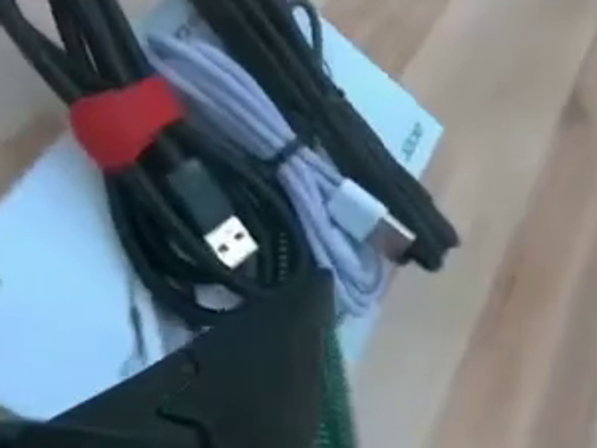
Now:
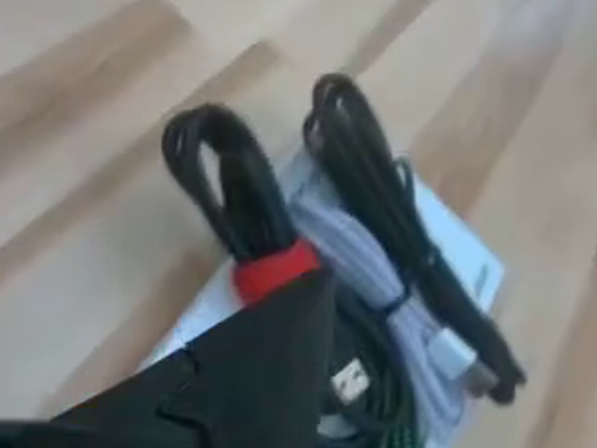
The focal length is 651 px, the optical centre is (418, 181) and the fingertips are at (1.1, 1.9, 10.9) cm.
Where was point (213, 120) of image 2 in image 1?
out of view
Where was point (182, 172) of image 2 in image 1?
out of view
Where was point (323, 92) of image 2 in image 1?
out of view
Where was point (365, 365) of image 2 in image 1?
[248, 225]
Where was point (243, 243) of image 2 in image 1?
[69, 78]
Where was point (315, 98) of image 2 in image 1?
out of view
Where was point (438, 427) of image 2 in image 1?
[342, 291]
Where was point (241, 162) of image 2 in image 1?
out of view
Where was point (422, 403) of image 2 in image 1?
[323, 266]
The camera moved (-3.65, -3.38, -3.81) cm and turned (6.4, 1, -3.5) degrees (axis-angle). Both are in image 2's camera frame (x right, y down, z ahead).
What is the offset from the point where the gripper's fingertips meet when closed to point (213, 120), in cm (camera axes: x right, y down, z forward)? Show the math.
In image 1: out of view, so can't triangulate
Depth ≈ 21.0 cm
Right of the camera = (x - centre x) * depth / focal length = (213 - 418) * 21.0 / 651 = -6.6 cm
Down from the camera = (y - centre y) * depth / focal length = (120 - 181) * 21.0 / 651 = -2.0 cm
From the fingertips = (right, down, depth) - fingertips = (-6.6, -2.0, 21.0) - (1.1, 1.9, 10.9) = (-7.7, -3.9, 10.1) cm
Would the fingertips close on that exact spot? no
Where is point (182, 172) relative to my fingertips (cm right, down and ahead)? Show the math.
In image 1: out of view, so can't triangulate
Depth ≈ 20.3 cm
Right of the camera = (x - centre x) * depth / focal length = (182 - 418) * 20.3 / 651 = -7.4 cm
Down from the camera = (y - centre y) * depth / focal length = (172 - 181) * 20.3 / 651 = -0.3 cm
From the fingertips = (right, down, depth) - fingertips = (-7.4, -0.3, 20.3) - (1.1, 1.9, 10.9) = (-8.5, -2.2, 9.4) cm
Would the fingertips close on that exact spot? no
